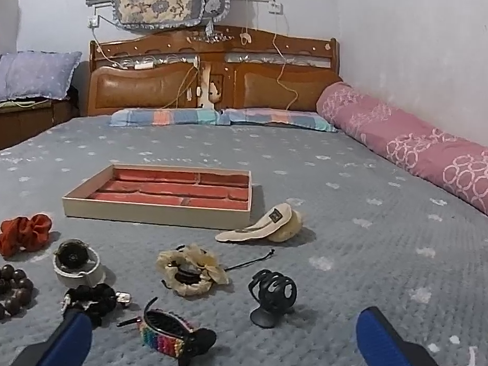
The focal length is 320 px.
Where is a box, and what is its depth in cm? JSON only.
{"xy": [147, 194], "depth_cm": 63.5}
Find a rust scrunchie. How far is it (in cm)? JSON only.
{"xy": [26, 234], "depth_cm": 39.9}
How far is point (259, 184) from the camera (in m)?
0.729
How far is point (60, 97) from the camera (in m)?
1.797
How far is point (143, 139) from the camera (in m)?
1.270
